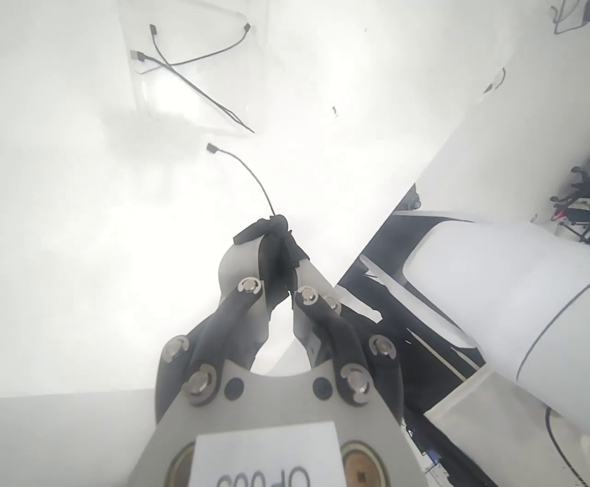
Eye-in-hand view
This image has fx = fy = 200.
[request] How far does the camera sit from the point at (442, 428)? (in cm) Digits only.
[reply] 60.6
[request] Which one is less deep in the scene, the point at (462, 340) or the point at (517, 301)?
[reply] point at (517, 301)
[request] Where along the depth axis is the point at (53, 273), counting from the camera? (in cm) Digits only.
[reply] 20.5
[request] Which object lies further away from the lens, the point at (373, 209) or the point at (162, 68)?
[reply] point at (373, 209)
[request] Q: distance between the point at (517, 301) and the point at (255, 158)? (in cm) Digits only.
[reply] 40.5
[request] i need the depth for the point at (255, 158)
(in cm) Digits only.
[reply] 23.2
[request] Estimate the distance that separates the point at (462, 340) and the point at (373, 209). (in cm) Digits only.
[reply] 28.2
